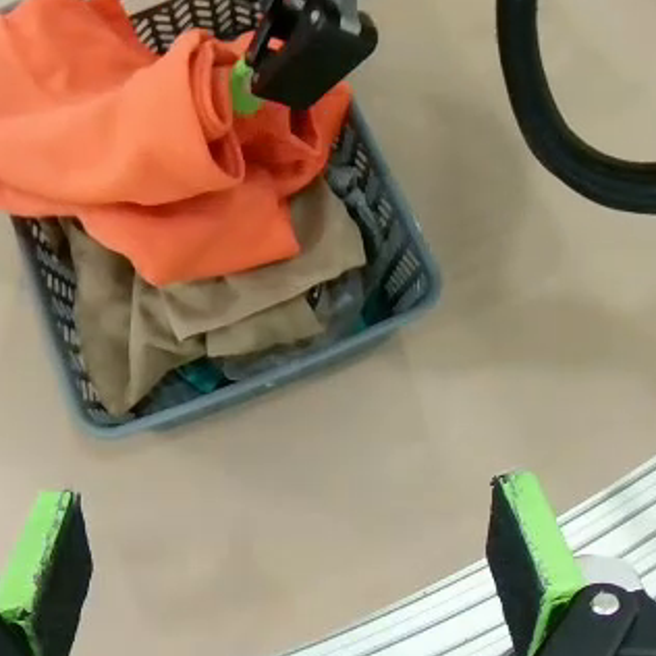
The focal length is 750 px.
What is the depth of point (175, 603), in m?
0.49
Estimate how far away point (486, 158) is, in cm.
57.3
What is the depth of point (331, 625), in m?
0.48
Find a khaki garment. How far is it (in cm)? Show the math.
Pixel: (219, 308)
Edges: (75, 320), (328, 281)
Apparent span = √((328 - 75)² + (320 - 281)²) = 256 px
Physical span ≈ 15.8 cm
Depth = focal length · physical span / apparent span = 750 · 15.8 / 256 = 46.3 cm
